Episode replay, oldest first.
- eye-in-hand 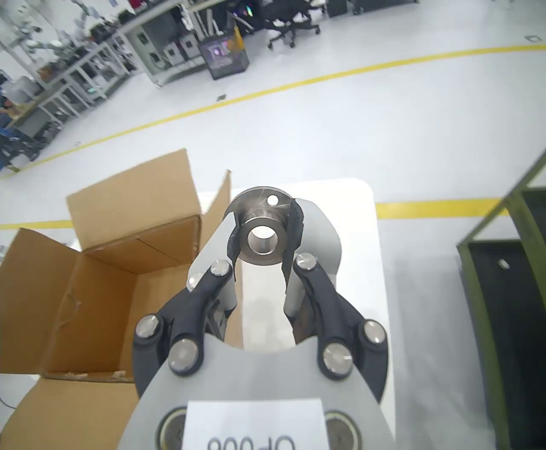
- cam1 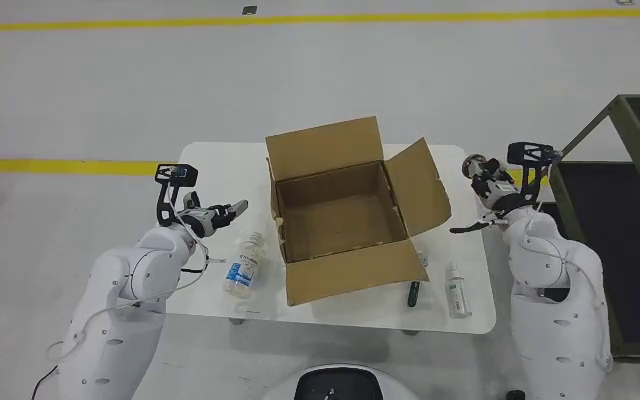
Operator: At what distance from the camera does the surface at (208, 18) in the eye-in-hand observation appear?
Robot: 2.38 m
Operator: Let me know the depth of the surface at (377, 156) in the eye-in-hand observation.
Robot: 1.28 m
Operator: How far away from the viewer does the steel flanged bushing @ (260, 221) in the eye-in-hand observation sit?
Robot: 0.12 m
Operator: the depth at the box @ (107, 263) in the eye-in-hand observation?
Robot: 0.45 m
